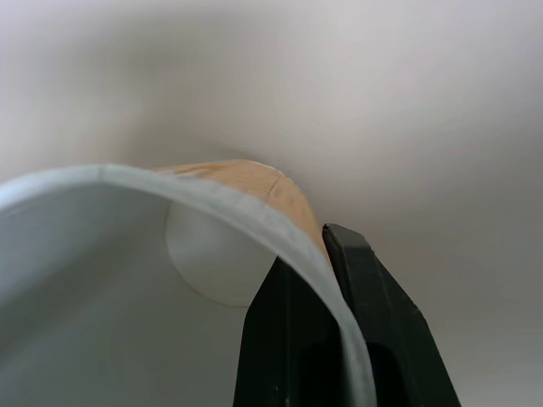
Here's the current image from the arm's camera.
Let me know the depth of the point at (255, 86). Give it in mm.
Answer: 139
Is it the point at (322, 317) or the point at (386, 164) that's farther from the camera?
Answer: point at (386, 164)
How far apart are the point at (305, 91) and the point at (255, 86) in real space, point to point (mm)?
Answer: 19
What is the distance between the camera and the point at (264, 65) (mm)?
Answer: 139
